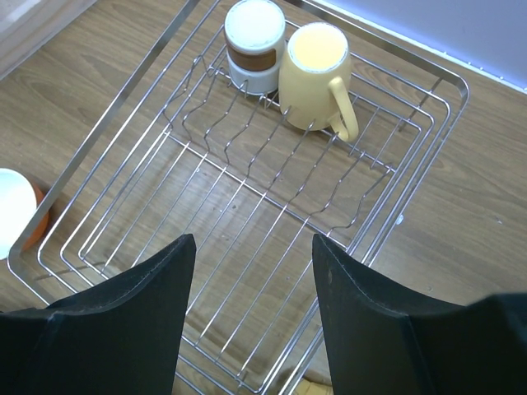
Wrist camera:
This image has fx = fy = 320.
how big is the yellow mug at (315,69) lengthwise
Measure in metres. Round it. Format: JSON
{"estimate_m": 0.12}
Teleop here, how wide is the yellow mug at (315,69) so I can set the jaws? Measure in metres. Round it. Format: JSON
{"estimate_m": 0.07}
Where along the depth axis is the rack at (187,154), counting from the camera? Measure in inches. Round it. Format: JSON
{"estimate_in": 17}
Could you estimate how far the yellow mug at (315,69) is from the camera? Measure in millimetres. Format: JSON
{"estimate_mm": 302}
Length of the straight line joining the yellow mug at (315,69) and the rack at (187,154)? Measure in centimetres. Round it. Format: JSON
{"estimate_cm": 22}
